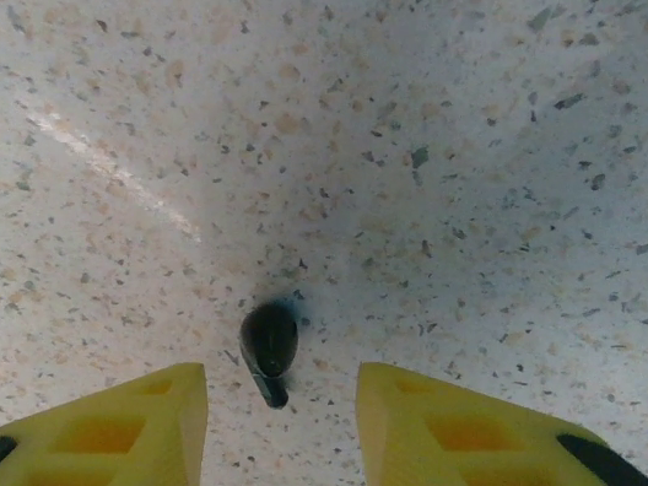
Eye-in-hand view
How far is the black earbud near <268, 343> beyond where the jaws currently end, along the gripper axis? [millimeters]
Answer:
about 12 millimeters
